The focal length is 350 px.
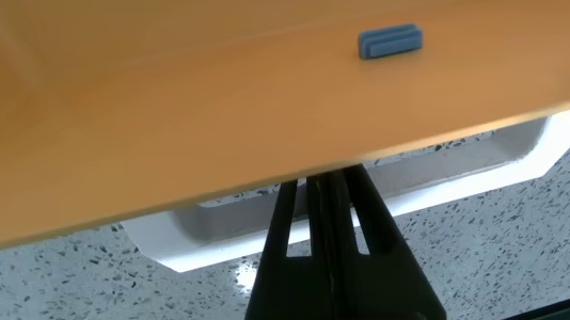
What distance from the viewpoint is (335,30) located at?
10.1 centimetres

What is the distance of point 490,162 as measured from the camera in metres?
0.121

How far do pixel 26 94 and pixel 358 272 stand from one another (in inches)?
4.06

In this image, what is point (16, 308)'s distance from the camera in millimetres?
147

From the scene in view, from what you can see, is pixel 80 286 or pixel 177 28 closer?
pixel 177 28

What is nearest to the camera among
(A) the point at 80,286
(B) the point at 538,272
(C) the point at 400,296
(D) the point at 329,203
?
(C) the point at 400,296

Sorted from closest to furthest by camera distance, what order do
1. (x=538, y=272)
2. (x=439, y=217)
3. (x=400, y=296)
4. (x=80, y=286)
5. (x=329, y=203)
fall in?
1. (x=400, y=296)
2. (x=329, y=203)
3. (x=80, y=286)
4. (x=439, y=217)
5. (x=538, y=272)

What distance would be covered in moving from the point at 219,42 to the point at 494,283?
8.67 inches

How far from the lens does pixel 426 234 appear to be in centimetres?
17.4

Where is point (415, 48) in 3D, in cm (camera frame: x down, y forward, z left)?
(-2.7, 8.4, -3.2)

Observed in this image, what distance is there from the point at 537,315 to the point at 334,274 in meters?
0.357

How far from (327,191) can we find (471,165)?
0.062m

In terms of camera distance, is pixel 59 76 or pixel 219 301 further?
pixel 219 301

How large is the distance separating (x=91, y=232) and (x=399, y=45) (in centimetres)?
12.8

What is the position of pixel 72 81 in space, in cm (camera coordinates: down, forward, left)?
(-2.3, 10.2, 6.3)

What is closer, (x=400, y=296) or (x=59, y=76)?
(x=400, y=296)

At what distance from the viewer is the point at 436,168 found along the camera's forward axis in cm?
12.3

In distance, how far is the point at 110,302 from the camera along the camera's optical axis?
156 millimetres

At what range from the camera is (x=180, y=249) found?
11.7cm

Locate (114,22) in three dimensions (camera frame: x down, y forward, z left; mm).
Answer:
(-39, 98, 48)

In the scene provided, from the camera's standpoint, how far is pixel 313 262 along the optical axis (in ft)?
0.256

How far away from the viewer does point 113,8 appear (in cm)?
9.6

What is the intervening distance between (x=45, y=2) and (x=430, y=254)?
0.638ft
